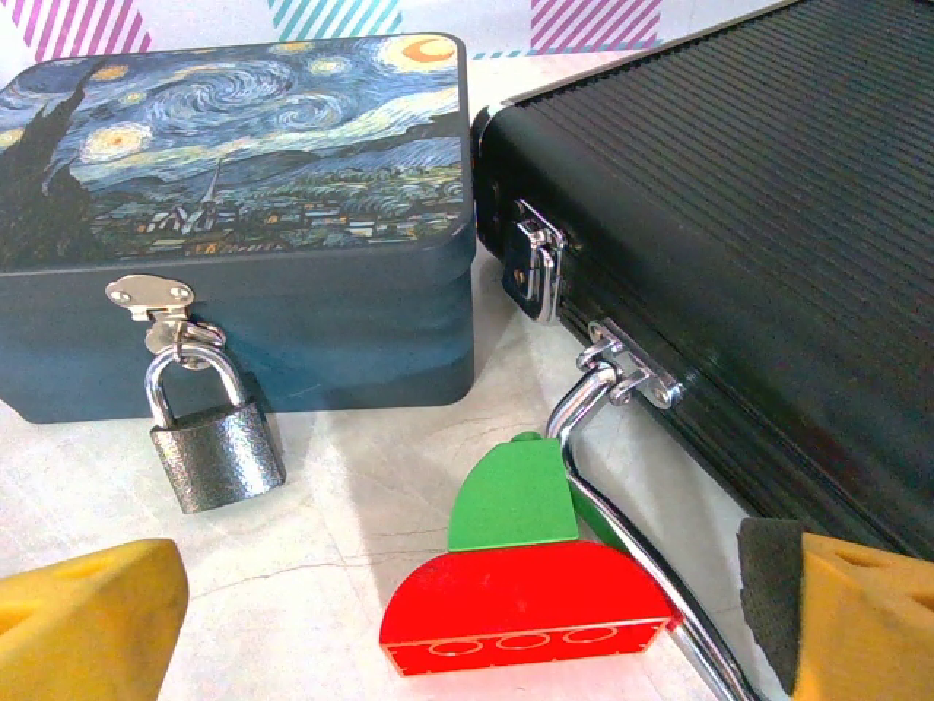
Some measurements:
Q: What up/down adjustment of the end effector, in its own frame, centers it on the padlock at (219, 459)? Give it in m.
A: It's 0.029 meters down in the gripper's frame.
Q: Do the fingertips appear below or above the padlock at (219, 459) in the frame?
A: The fingertips appear below the padlock at (219, 459) in the frame.
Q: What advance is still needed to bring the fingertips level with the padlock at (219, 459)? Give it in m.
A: Still 0.067 meters.
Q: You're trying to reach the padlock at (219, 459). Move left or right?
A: Left!
